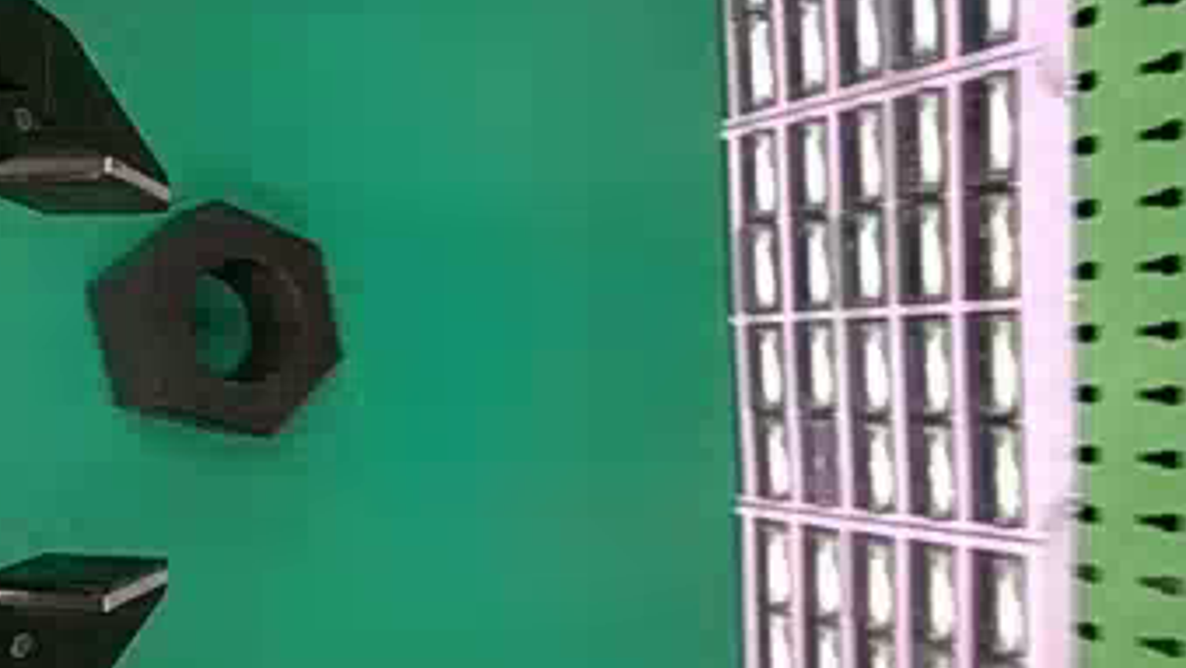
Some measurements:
[request] Grasp planning: width of the black hexagonal nut?
1: 18.0 cm
2: 9.0 cm
3: 36.2 cm
4: 72.5 cm
[reply] 2
[request] camera to the black hexagonal nut distance pls
1: 18.8 cm
2: 29.3 cm
[reply] 2
